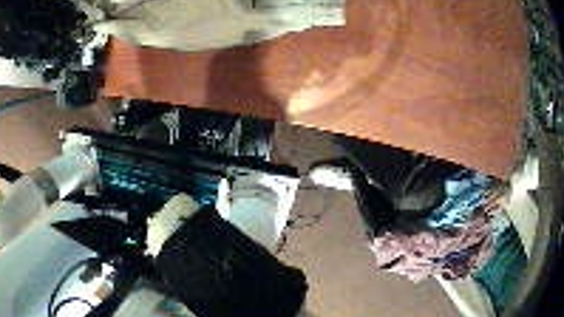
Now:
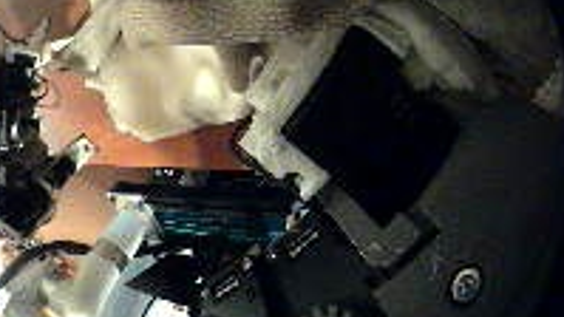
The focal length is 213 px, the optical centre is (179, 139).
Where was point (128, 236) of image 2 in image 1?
[66, 173]
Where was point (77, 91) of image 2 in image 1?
hidden
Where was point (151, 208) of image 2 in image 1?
[97, 153]
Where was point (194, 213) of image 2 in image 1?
[134, 165]
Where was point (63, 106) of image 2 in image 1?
hidden
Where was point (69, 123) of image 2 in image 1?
hidden
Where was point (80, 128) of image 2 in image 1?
hidden
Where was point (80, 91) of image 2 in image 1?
hidden
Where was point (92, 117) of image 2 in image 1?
hidden
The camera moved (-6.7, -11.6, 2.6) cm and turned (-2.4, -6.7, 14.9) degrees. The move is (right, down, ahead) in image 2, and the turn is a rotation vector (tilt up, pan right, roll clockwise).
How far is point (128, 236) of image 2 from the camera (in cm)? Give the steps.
Same point in image 1: (66, 173)
Lens distortion: too large to triangulate
Depth by eye ≈ 48.7 cm
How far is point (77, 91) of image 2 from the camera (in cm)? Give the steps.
Same point in image 1: hidden, so can't triangulate
Depth by eye ≈ 35.2 cm
